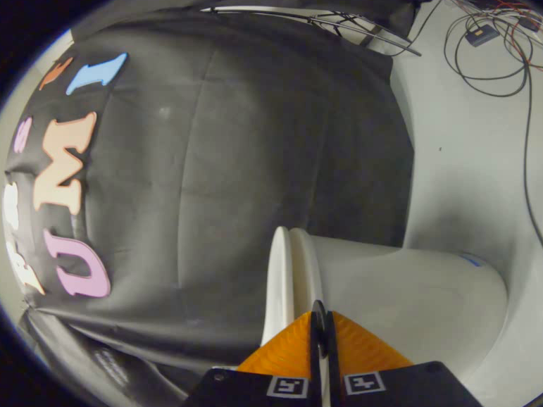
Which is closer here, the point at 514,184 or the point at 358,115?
the point at 514,184

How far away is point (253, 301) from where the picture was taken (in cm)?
52.0

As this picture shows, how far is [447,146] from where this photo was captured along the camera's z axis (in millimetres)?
369

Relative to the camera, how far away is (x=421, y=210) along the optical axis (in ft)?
1.499

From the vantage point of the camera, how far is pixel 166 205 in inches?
19.42

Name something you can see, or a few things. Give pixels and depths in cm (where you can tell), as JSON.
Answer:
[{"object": "black cloth wall", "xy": [232, 167], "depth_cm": 48.4}, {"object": "toilet lid", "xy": [277, 279]}, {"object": "pale glossy floor", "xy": [479, 167], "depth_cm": 28.0}, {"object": "small dark box", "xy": [482, 34]}, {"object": "thin rod", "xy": [317, 20]}]

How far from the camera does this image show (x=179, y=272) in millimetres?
511

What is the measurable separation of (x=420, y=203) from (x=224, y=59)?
2.130 feet

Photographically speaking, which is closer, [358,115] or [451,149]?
[451,149]

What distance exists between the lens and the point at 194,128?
47.7cm

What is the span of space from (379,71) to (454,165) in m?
0.450

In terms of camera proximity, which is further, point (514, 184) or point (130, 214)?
point (130, 214)

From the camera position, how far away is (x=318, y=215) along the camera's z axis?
0.505 m

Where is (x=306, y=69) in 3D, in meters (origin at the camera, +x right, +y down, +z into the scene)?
(0.064, -0.397, 0.482)

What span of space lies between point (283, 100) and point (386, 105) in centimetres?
29.3

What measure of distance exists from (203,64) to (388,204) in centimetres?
63.3

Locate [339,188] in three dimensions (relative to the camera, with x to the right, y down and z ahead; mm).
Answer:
(154, -41, 504)

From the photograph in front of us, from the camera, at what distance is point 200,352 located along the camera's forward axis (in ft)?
1.705
